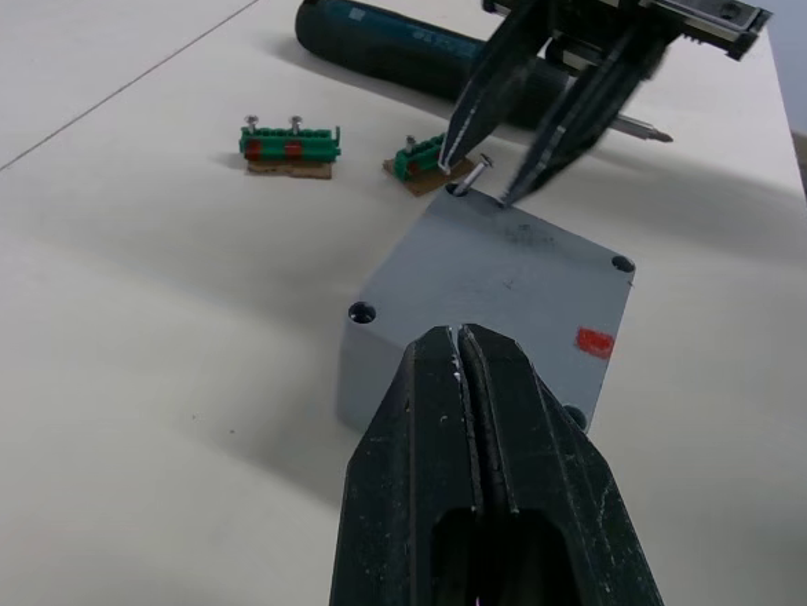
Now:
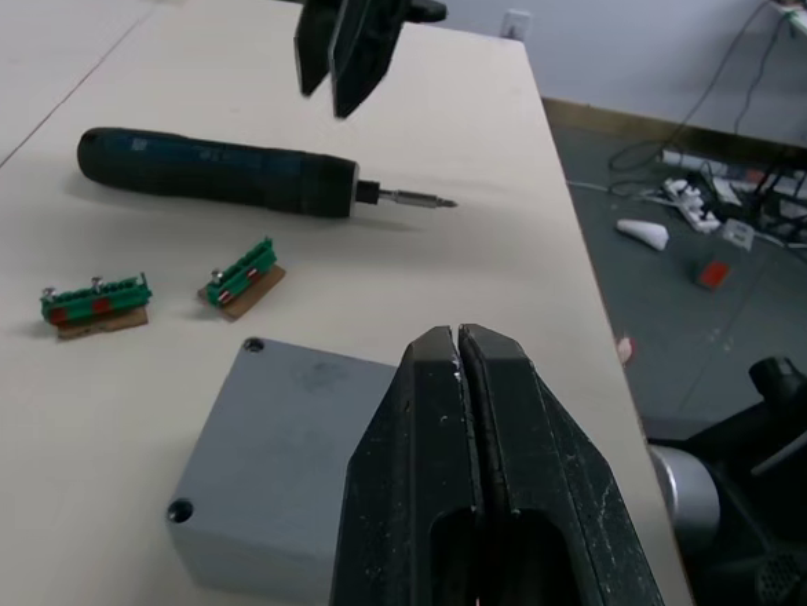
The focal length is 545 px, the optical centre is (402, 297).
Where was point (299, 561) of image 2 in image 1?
hidden
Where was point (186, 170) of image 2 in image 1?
[396, 47]
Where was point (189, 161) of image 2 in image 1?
[401, 39]
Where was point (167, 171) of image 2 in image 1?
[377, 45]
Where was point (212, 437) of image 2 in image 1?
[402, 259]
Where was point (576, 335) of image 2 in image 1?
[793, 307]
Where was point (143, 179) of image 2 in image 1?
[352, 51]
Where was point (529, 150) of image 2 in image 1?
[757, 115]
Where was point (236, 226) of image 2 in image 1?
[431, 115]
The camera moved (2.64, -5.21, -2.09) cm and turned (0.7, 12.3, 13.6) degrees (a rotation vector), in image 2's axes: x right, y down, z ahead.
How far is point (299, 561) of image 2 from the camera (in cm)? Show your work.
Same point in image 1: hidden, so can't triangulate
Estimated depth ≈ 16.4 cm
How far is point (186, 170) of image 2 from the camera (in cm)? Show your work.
Same point in image 1: (396, 47)
Lens distortion: small
Without the rotation = (396, 47) rotated by (-0.7, -12.3, -13.6) degrees = (218, 69)
Shift in y = 69 − 170 = -101 px
Pixels from centre = 69 − 297 = -228 px
Depth = (focal length × move down − pixels from centre × move ahead) / shift = (545 × (-5.21) − (-228) × (-2.09)) / (-101) = (-2839.45 − 476.52) / (-101) = -3315.97 / (-101) = 32.8 cm
